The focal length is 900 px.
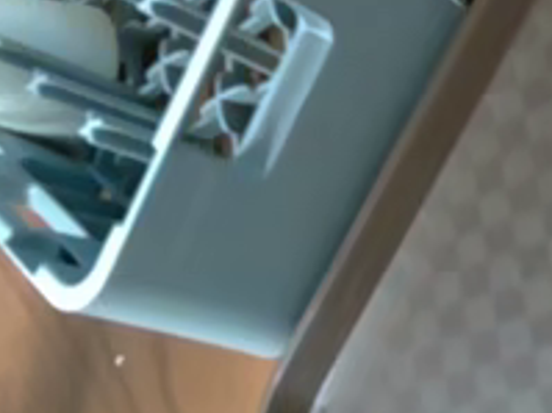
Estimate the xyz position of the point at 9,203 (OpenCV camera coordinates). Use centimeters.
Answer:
(-11.0, -0.1, 40.2)

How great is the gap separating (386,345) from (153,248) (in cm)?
9.5

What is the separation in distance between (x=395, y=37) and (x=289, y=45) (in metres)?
0.04

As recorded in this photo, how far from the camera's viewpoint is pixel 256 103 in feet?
1.07

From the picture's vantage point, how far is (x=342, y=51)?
13.06 inches

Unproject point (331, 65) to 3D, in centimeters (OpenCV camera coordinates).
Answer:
(2.1, -5.1, 33.1)

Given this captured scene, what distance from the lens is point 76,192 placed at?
0.46 meters

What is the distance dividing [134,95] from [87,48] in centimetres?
3.4

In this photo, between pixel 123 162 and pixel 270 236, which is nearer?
pixel 270 236

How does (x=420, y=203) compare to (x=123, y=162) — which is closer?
(x=420, y=203)

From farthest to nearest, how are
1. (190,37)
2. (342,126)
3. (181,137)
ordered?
1. (190,37)
2. (342,126)
3. (181,137)

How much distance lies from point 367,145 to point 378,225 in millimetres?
32

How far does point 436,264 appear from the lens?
33.5 centimetres

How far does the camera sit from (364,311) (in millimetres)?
356

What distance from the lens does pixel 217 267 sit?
34.1cm

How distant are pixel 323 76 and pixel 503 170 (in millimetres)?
74

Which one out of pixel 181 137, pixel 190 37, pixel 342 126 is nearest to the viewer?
pixel 181 137

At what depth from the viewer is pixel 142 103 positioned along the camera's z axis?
18.57 inches

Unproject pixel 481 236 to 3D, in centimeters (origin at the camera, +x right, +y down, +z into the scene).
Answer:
(7.6, 1.1, 32.4)

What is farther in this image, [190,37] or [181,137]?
[190,37]

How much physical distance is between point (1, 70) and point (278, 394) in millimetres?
212

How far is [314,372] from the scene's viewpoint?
36.3 cm

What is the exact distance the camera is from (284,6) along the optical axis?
32.3cm
